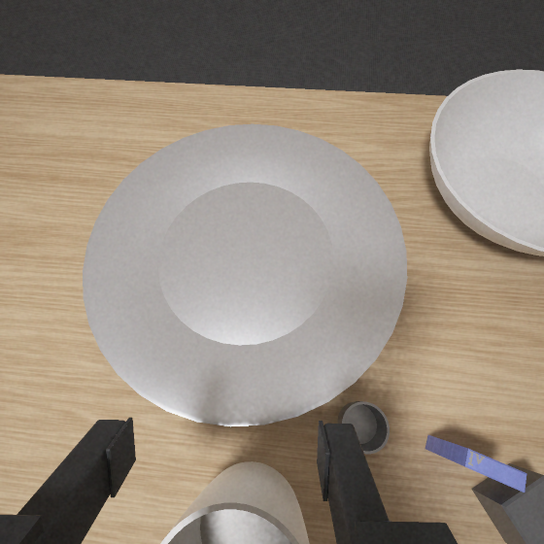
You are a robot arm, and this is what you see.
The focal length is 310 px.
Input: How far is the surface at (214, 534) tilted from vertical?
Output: approximately 90 deg
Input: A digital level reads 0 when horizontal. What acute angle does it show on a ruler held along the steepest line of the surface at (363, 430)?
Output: approximately 0 deg
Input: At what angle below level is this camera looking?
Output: approximately 70 deg
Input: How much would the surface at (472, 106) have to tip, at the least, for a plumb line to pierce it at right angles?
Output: approximately 59 deg
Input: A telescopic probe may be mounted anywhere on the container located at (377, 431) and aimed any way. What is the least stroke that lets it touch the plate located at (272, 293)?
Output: approximately 1 centimeter
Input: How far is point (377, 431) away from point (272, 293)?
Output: approximately 12 centimeters
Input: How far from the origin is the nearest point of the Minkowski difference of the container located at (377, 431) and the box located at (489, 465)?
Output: approximately 3 centimeters
